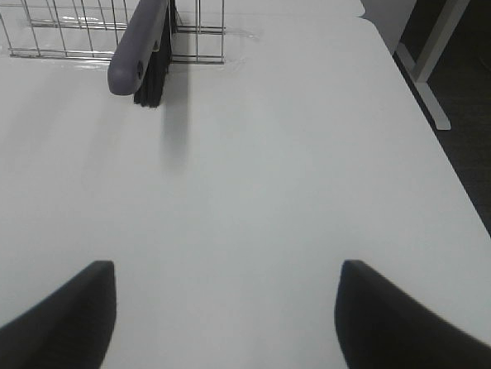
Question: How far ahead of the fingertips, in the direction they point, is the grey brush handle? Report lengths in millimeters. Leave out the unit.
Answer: 319

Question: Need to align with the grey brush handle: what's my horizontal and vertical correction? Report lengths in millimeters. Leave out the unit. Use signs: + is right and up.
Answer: -75, 60

